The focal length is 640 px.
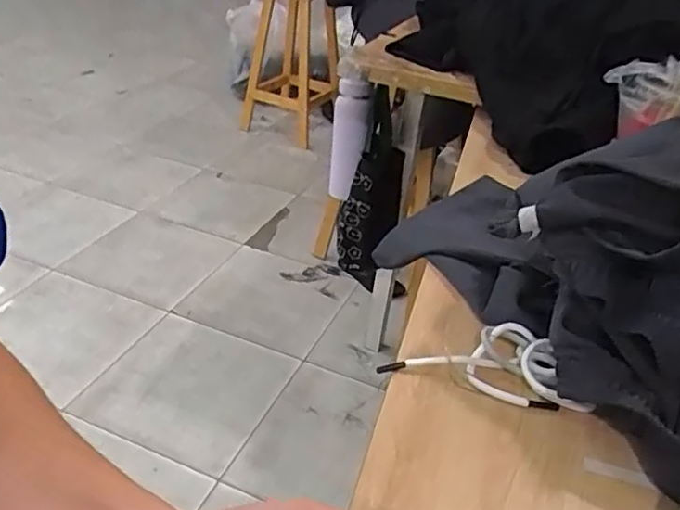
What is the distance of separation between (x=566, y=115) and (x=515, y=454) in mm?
557

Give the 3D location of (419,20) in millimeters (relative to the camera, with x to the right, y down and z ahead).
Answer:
(157, -462, 1258)

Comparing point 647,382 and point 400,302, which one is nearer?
point 647,382

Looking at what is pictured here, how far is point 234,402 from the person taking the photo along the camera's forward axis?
4.620 feet

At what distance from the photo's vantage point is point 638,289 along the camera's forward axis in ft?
1.447

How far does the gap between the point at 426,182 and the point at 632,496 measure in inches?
66.77

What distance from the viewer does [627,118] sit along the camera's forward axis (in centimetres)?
78.3

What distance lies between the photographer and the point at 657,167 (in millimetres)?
447

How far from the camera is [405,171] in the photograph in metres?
1.354

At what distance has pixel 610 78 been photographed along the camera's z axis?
784 millimetres

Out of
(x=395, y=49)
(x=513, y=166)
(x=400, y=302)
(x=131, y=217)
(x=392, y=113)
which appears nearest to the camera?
(x=513, y=166)

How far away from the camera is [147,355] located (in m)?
1.559

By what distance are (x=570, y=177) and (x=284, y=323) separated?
51.53 inches

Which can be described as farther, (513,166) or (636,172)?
(513,166)

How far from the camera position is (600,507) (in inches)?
16.38

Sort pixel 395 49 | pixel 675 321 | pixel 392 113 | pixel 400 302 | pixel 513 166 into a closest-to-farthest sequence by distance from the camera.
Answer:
pixel 675 321, pixel 513 166, pixel 395 49, pixel 392 113, pixel 400 302

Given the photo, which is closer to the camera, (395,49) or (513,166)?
(513,166)

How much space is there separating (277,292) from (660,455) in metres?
1.482

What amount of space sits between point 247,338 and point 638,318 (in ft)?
4.356

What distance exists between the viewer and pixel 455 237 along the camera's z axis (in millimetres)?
663

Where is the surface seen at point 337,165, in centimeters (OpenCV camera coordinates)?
(-0.6, -18.7, 132.8)

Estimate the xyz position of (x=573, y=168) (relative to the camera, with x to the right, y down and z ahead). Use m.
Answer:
(0.171, -0.063, 0.470)

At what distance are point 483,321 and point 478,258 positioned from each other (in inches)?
3.52
